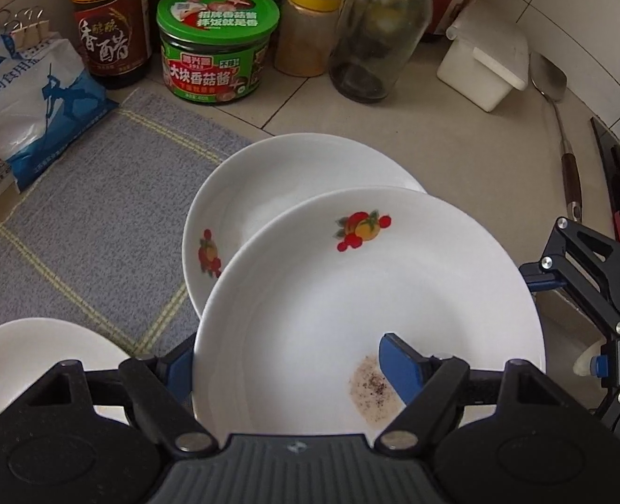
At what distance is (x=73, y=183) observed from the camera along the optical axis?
230 mm

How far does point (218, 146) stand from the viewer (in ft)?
0.888

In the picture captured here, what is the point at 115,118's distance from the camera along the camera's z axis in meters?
0.261

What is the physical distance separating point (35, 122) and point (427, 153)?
0.351 metres

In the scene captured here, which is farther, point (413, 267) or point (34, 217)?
point (34, 217)

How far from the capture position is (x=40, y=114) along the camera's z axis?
0.650 feet

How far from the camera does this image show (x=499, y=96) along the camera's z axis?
35.6 cm

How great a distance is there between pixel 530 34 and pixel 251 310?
774 millimetres

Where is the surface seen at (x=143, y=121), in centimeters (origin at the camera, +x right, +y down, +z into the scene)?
(-14.3, -11.3, 26.6)

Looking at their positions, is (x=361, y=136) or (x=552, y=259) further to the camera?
(x=361, y=136)

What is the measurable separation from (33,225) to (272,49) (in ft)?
0.952

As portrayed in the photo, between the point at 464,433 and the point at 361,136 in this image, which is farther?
the point at 361,136

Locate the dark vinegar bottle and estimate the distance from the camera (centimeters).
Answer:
[108,11], 19.8 centimeters

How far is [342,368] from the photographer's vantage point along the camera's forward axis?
0.160m

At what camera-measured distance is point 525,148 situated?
0.386m

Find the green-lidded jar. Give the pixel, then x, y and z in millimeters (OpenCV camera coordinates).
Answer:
(217,44), at (-68, -156, 226)

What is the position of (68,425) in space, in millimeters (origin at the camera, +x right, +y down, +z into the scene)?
(-50, 36, 54)

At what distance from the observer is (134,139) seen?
25.7 cm

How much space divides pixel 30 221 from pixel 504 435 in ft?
1.002
